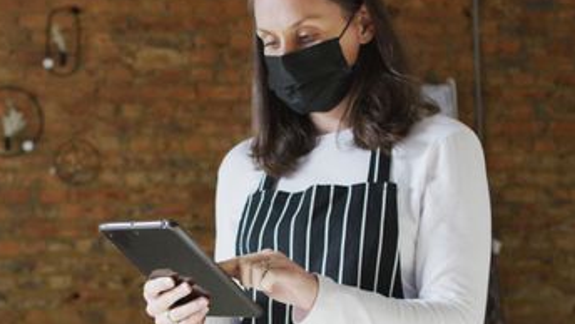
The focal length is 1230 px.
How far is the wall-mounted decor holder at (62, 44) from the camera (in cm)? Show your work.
Edge pixels: (65, 4), (61, 75)
Physical span ≈ 36.7 cm
Span in pixels = √((65 − 61)² + (75 − 4)²) = 71 px
Distance from the camera = focal length × physical span ÷ span in pixels = 1230 × 36.7 ÷ 71 = 635.8 cm
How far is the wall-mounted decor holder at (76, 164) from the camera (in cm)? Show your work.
Edge pixels: (51, 161), (101, 161)
Physical span ≈ 25.9 cm
Span in pixels = 101 − 51 = 50 px
Distance from the camera = focal length × physical span ÷ span in pixels = 1230 × 25.9 ÷ 50 = 637.1 cm
